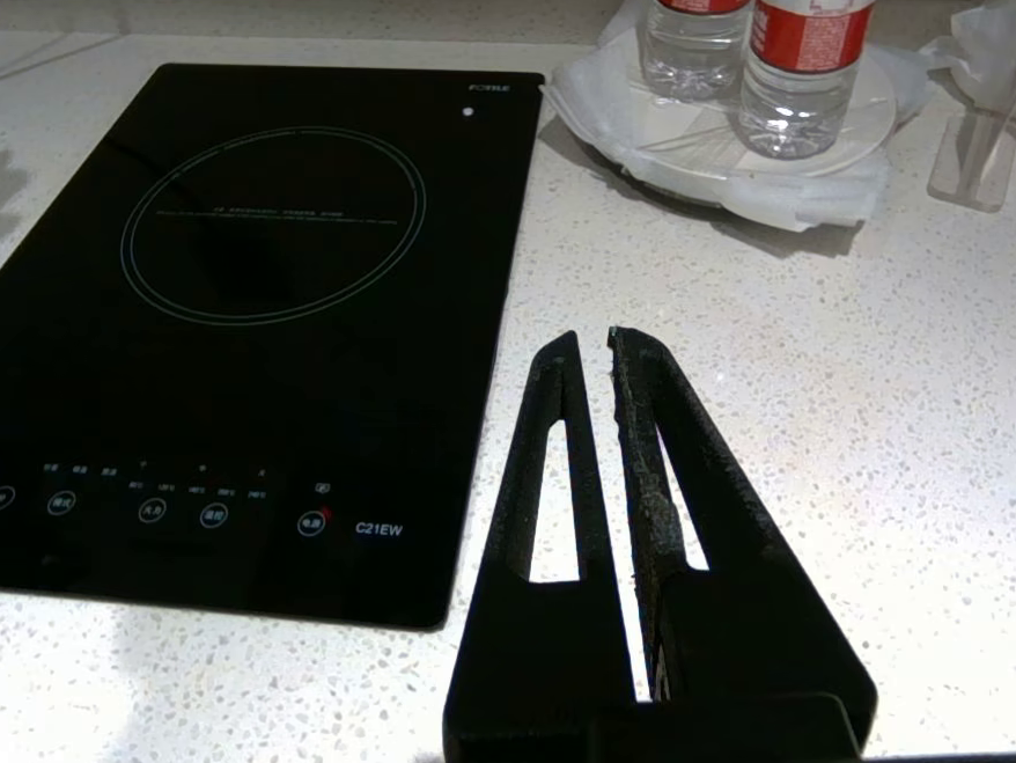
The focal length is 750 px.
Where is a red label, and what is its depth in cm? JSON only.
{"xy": [800, 43], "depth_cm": 39.7}
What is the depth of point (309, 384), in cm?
39.1
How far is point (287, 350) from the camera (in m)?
0.406
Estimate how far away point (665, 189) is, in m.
0.454
